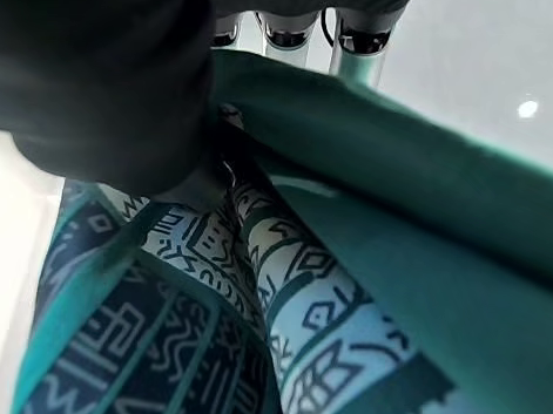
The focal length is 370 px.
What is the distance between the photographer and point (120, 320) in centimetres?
7.1

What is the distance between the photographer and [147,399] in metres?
0.063

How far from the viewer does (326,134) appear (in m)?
0.090

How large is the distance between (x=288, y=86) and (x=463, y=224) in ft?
0.176

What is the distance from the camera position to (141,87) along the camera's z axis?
0.201 ft

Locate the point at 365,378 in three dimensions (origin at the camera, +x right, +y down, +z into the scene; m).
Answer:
(0.013, 0.025, 0.057)

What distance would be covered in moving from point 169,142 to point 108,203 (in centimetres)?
2.7

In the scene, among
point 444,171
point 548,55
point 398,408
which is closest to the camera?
point 398,408

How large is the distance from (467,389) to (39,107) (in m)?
0.080

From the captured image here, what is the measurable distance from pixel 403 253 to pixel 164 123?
52mm

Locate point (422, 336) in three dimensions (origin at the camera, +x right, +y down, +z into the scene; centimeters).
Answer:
(2.3, 2.1, 6.2)

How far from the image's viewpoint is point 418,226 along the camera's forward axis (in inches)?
3.28

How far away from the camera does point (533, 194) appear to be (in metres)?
0.084

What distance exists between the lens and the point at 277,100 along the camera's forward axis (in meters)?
0.095

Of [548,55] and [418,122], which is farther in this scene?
[548,55]

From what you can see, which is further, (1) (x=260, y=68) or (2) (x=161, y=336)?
(1) (x=260, y=68)

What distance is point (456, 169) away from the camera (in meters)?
0.084

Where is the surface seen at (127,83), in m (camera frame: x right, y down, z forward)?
(-0.025, -0.020, 0.059)

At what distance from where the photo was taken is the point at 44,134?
0.215 ft

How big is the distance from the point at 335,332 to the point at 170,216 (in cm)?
4.8

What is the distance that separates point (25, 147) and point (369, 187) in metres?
0.074

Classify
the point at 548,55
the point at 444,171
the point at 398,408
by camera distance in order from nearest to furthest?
the point at 398,408 < the point at 444,171 < the point at 548,55

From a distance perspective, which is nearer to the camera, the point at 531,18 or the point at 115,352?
the point at 115,352
